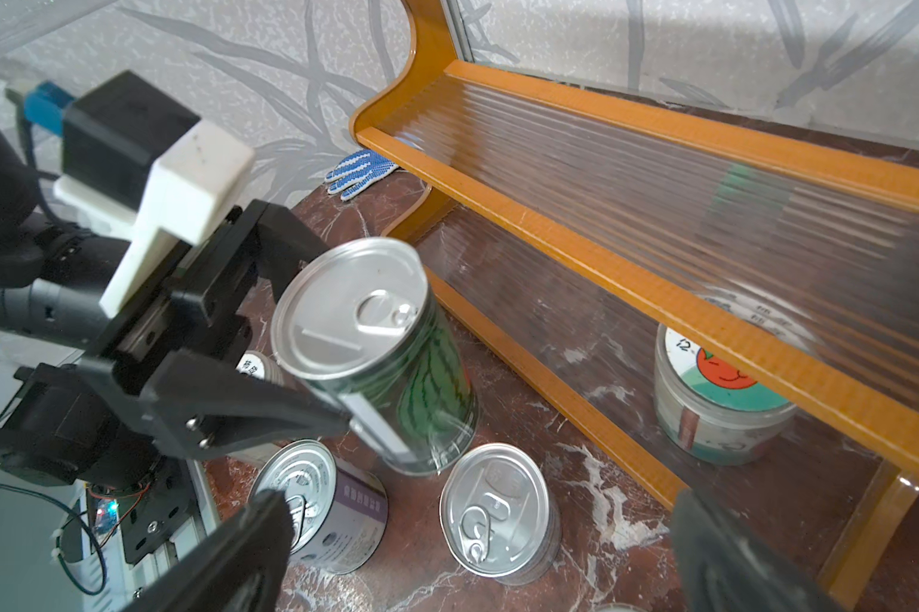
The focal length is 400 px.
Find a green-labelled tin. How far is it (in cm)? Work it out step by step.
Pixel: (358, 331)
Opposite edges: (314, 390), (450, 332)
Size in the image = √((450 - 314)² + (390 - 332)²) = 148 px
Physical size ≈ 6.5 cm
Distance = focal length × physical size / size in the image = 400 × 6.5 / 148 = 17.6 cm
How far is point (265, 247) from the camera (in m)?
0.235
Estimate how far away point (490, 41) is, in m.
0.794
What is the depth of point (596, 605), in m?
0.272
